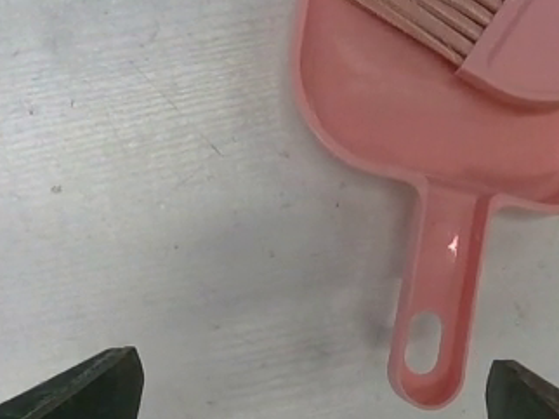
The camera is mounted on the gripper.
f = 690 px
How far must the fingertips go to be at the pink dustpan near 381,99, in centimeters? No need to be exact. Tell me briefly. The straight-line distance between the gripper tips and the pink dustpan near 381,99 is 15 centimeters.
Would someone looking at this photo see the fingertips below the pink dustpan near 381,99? Yes.
